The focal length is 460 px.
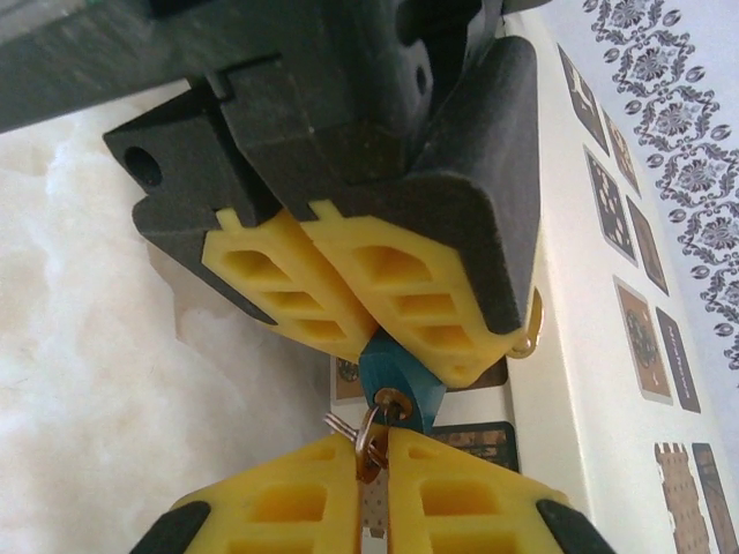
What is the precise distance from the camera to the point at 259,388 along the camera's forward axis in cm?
16.3

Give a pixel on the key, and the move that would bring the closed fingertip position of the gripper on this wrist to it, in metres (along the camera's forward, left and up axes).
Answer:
[372,454], offset (-0.011, 0.000, 0.004)

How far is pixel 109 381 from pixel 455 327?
108mm

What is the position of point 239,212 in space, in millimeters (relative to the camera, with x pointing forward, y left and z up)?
(61, 17, 9)

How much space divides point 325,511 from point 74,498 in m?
0.096

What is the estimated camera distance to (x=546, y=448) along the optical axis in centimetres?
10.2

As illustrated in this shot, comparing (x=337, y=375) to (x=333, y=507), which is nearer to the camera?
(x=333, y=507)

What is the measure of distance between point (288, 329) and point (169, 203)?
0.125 feet

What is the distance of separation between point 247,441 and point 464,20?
140 mm

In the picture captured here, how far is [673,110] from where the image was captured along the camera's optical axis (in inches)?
17.26

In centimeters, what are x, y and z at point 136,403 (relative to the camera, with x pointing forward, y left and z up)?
(13.6, 7.0, -3.7)

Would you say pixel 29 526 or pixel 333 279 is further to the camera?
pixel 29 526

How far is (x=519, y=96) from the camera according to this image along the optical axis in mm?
65

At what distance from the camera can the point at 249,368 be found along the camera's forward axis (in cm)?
16.2

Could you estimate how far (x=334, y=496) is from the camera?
2.59 inches

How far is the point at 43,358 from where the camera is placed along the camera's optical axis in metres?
0.124

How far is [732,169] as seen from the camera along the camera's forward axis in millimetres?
415

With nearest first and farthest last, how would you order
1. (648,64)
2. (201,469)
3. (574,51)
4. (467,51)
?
1. (467,51)
2. (201,469)
3. (648,64)
4. (574,51)

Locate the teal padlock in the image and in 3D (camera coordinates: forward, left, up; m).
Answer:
(401, 382), at (0.089, -0.006, -0.020)
